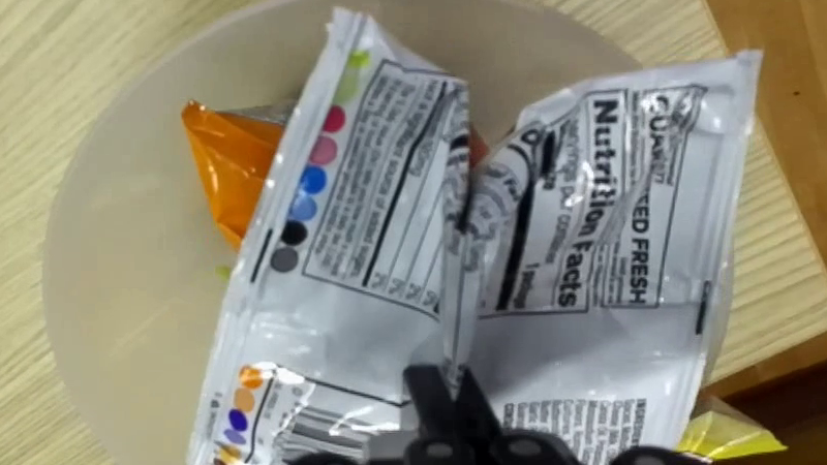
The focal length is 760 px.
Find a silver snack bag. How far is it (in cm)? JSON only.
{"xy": [348, 334], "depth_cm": 17.1}
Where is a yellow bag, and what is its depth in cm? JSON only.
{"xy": [729, 434], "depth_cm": 22.5}
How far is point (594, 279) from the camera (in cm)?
16.5
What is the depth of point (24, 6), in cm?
26.3
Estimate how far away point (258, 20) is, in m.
0.200
